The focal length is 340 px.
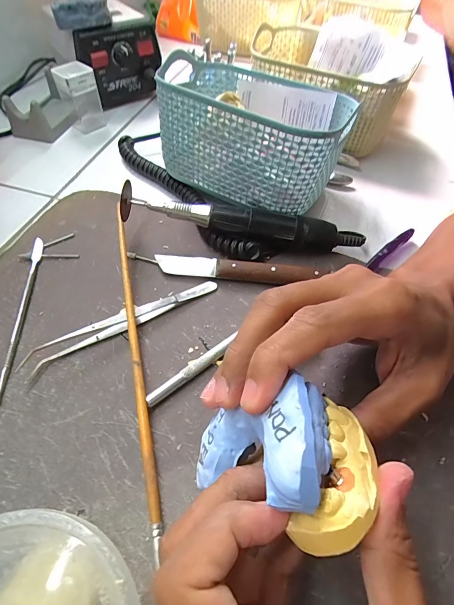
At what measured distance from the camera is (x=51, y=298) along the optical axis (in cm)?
26.3

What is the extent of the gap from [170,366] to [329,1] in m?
0.54

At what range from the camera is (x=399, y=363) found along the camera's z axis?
0.17 meters

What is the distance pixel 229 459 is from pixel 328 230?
211 mm

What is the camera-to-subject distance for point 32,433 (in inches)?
8.07

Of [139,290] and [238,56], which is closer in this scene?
[139,290]

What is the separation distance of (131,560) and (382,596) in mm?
120

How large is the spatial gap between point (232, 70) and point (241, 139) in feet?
0.45

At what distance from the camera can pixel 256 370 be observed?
0.427 ft

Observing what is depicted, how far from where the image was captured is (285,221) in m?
0.28

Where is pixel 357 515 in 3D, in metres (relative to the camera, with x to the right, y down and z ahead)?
(0.042, 0.069, 0.109)

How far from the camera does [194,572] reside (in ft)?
0.32

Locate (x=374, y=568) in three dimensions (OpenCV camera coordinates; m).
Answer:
(0.050, 0.089, 0.114)

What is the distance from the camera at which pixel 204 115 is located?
264mm

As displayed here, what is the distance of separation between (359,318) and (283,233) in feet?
0.49

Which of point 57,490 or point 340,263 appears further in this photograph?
point 340,263

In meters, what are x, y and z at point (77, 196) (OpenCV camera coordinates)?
(-0.147, -0.105, 0.334)

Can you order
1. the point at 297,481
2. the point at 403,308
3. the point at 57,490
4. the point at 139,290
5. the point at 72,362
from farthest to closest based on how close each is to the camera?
the point at 139,290 > the point at 72,362 > the point at 57,490 > the point at 403,308 > the point at 297,481

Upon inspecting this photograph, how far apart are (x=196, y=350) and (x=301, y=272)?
0.10 m

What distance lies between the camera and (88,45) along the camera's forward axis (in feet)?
1.25

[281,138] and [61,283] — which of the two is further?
[61,283]

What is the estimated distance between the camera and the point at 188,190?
326mm

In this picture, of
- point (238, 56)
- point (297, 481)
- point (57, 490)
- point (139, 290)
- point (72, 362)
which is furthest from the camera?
point (238, 56)
